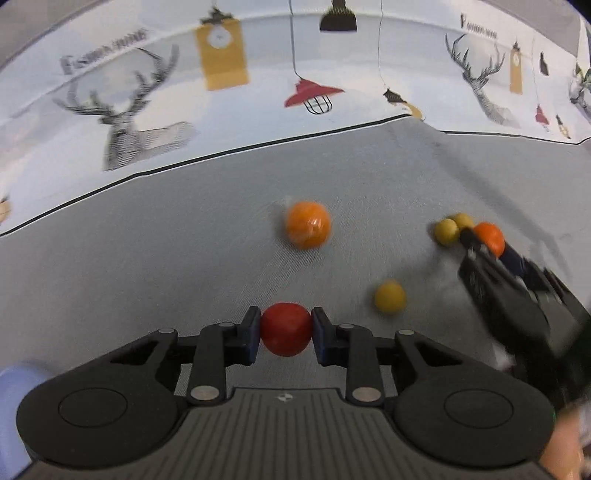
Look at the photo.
The plastic-wrapped orange at pixel (308, 224) is roughly 3.6 centimetres across.
When the grey tablecloth at pixel (166, 259) and the red tomato at pixel (285, 328) are compared by camera distance, the farther is the grey tablecloth.
The distance from the red tomato at pixel (285, 328) to the mandarin at pixel (489, 236) is 19.4 centimetres.
